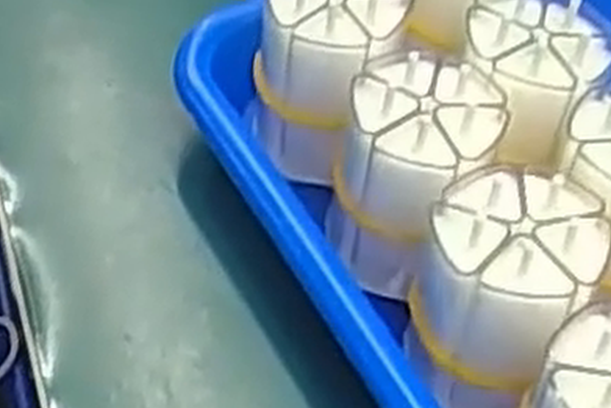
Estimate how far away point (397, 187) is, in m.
0.29
